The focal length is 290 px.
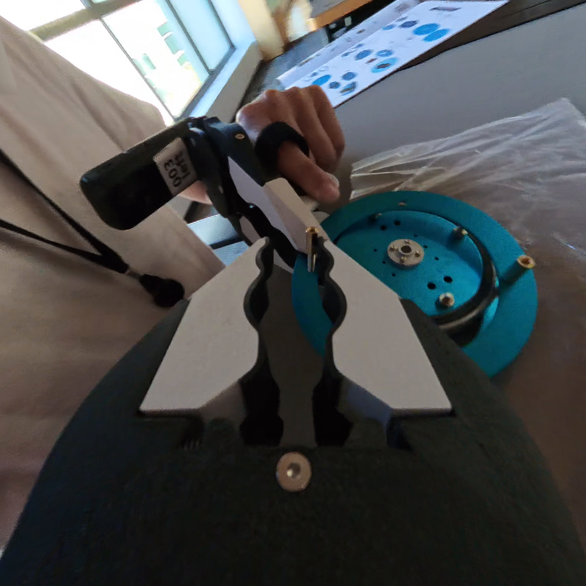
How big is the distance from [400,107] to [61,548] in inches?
16.33

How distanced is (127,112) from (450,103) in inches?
15.01

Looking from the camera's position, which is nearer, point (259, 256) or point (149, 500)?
point (149, 500)

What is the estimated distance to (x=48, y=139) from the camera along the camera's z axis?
26.7 centimetres

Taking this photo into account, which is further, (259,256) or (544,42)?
(544,42)

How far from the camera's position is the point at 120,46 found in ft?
6.887

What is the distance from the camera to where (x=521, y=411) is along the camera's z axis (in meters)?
0.132

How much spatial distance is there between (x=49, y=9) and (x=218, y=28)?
270.6cm

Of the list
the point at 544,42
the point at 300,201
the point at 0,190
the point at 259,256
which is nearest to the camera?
the point at 259,256

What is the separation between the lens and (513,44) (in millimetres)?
300

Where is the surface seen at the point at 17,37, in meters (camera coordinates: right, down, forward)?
(-0.268, -0.251, 0.271)

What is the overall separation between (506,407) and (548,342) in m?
0.110

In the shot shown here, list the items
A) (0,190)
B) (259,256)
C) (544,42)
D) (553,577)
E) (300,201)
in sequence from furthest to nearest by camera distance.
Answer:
1. (544,42)
2. (0,190)
3. (300,201)
4. (259,256)
5. (553,577)

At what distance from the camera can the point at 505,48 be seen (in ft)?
0.988

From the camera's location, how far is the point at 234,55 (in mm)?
3669

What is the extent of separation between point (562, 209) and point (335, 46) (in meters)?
0.578

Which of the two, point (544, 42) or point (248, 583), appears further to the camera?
point (544, 42)

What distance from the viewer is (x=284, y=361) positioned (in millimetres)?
205

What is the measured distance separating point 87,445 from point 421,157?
29.9 cm

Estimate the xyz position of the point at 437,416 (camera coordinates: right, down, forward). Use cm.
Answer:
(3.1, 2.6, 6.3)

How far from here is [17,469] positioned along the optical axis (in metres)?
0.210

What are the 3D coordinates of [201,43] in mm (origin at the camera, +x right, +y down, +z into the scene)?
(-1069, -2960, 3225)

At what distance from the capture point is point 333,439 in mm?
163
